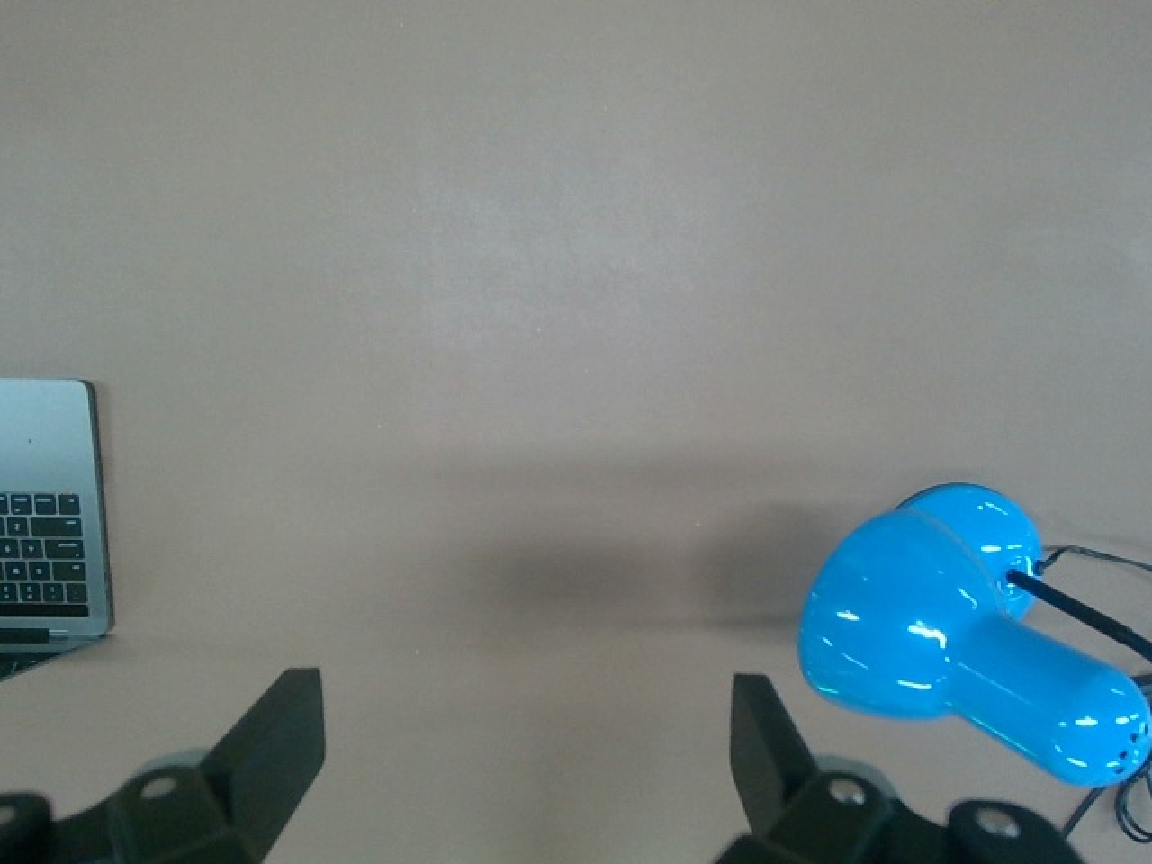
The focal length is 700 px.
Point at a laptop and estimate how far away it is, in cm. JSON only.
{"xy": [54, 540], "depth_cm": 55.9}
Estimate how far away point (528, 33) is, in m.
0.52
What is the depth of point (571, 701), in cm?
59.0
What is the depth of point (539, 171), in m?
0.53
